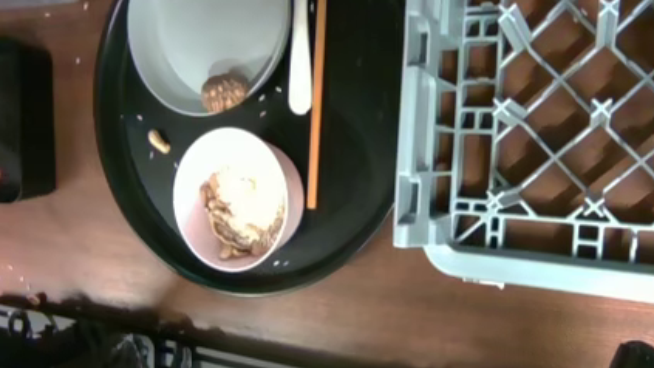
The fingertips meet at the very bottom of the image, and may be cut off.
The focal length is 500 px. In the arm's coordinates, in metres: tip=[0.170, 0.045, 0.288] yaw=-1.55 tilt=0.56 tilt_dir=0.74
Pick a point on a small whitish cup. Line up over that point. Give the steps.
Small whitish cup: pixel (228, 146)
Spot straight below the gripper: (530, 225)
Gap right in the image ≈ -0.253 m
Gap up in the image ≈ 0.059 m
Image right, in the arm's axes = (cos(yaw), sin(yaw)) = (cos(-1.55), sin(-1.55)) = (0.021, -1.000)
Image up, in the arm's axes = (-sin(yaw), cos(yaw)) = (1.000, 0.021)
Move = gap right · image right + gap up · image up = -0.253 · (0.021, -1.000) + 0.059 · (1.000, 0.021) = (0.054, 0.254) m
New position = tip + move = (0.170, 0.045) + (0.054, 0.254) = (0.224, 0.299) m
Length of the move = √(0.054² + 0.254²) = 0.260 m
Lined up before moving (within 0.02 m)? 0.260 ≥ 0.02, so no
